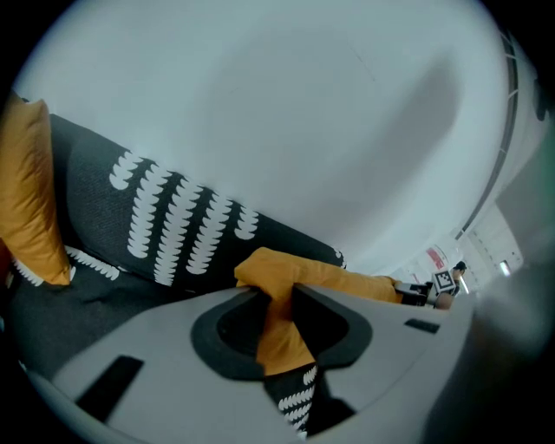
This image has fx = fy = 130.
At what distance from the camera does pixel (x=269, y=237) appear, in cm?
around 31.0cm

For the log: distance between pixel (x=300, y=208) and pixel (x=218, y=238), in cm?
around 20.8cm

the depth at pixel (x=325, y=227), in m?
around 0.405m

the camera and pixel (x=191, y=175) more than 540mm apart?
no

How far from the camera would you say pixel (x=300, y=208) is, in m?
around 0.331m

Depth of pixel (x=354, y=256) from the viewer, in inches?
around 24.1in

